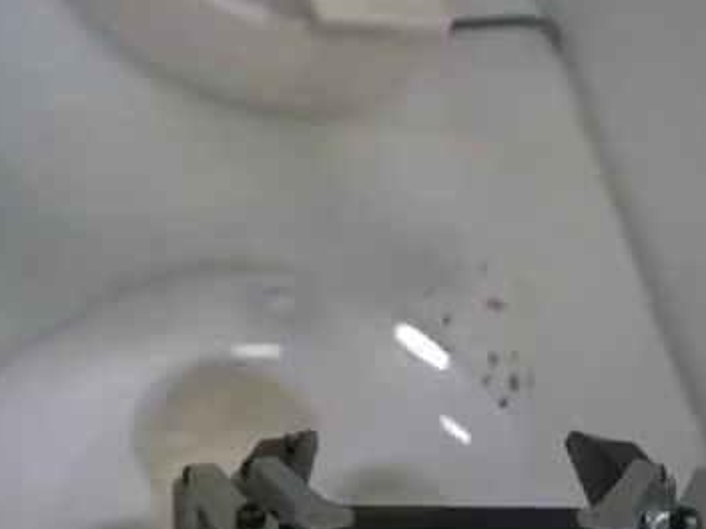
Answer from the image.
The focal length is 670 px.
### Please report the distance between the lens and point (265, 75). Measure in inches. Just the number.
17.1

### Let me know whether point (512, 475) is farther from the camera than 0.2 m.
yes

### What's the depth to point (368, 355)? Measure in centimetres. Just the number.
38.3

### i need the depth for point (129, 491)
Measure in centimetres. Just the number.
31.6

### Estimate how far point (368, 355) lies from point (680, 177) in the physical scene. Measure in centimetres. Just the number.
30.2

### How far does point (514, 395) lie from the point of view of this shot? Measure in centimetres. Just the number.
42.3

